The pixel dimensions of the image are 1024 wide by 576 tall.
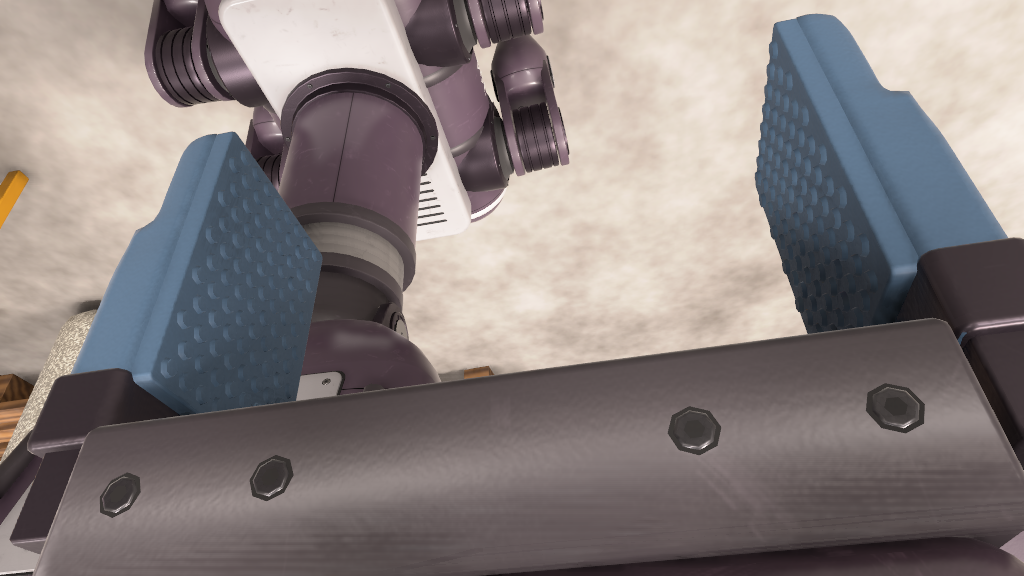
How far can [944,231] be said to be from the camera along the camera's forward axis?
7.6 centimetres

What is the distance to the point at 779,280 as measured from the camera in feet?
6.99

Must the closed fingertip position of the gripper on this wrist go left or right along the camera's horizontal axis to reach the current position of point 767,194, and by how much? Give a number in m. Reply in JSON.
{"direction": "right", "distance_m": 0.050}

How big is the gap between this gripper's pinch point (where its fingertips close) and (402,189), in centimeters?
61.9

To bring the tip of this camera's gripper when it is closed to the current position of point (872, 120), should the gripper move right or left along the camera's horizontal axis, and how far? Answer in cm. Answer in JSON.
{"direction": "right", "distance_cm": 4.9}

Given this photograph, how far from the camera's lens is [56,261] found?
1.95m

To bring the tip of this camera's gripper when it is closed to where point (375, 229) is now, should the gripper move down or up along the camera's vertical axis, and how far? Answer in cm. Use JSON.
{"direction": "up", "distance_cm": 3.4}

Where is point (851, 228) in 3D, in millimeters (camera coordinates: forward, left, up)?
(86, -44, 8)

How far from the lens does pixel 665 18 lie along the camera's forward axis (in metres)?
1.38

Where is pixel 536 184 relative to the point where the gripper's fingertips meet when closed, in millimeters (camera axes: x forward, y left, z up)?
(1627, -66, 250)

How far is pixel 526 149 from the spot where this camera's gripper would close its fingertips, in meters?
0.84

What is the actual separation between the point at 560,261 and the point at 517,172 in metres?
1.06

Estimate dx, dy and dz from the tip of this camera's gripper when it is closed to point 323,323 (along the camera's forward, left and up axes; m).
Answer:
(0.399, 0.151, -0.054)

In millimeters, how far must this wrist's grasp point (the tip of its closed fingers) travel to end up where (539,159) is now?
847

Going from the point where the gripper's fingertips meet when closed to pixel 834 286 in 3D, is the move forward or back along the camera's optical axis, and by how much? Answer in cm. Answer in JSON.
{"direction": "back", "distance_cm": 3.3}

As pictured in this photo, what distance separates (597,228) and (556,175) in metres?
0.25

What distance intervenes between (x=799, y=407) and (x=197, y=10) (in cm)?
95.2

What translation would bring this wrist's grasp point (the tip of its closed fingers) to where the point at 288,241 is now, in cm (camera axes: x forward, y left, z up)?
(0.6, 4.5, -1.6)

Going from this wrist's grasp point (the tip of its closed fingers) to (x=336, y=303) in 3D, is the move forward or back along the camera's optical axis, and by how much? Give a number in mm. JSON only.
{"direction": "forward", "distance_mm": 489}

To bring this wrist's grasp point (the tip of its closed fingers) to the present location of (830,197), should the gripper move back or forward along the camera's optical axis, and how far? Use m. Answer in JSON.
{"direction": "back", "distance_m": 0.036}
